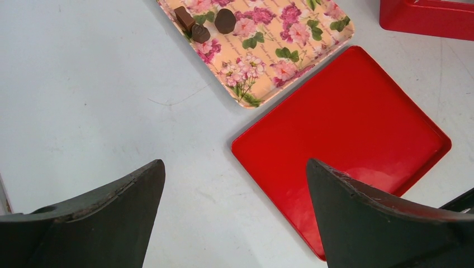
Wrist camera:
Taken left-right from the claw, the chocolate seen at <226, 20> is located 0.015 m left.
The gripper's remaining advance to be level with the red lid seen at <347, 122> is 0.150 m.
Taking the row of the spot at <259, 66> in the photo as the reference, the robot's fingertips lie below it.
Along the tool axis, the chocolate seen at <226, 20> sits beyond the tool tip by 0.267 m.
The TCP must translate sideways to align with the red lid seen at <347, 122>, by 0.161 m right.
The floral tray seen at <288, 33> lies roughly 0.289 m from the fingertips.
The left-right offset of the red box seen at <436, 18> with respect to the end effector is 0.277 m right.
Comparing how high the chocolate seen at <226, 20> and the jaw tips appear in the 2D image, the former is higher.
